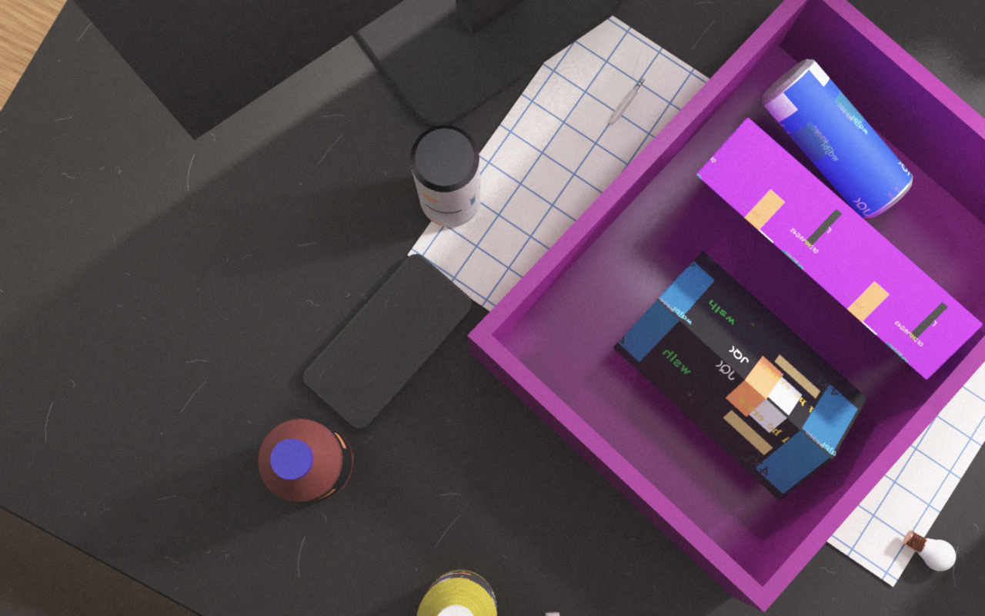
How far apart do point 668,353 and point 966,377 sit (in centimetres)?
22.4

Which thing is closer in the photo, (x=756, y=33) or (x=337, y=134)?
(x=756, y=33)

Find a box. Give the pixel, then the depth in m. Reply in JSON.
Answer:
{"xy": [839, 249], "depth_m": 0.882}

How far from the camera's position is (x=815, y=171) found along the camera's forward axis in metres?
1.051

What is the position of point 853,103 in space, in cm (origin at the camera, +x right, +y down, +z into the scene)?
(31.5, -17.9, 105.0)

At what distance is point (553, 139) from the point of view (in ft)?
3.463

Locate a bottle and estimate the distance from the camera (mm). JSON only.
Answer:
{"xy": [305, 460], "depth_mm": 888}

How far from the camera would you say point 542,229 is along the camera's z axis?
104.4cm

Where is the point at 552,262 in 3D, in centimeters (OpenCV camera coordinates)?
(4.6, -3.5, 92.1)

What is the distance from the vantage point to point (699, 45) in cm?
107.1

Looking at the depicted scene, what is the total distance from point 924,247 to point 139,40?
672 mm

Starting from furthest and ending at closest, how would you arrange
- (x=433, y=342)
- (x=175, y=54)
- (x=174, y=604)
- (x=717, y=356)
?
(x=174, y=604) → (x=433, y=342) → (x=717, y=356) → (x=175, y=54)

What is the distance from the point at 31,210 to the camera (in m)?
1.049

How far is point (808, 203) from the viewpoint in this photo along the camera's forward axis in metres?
0.883

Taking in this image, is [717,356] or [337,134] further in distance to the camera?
[337,134]

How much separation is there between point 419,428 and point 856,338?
1.255 feet

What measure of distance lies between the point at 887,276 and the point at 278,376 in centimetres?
50.3

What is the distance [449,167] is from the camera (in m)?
0.914

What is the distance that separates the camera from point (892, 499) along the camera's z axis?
3.314ft
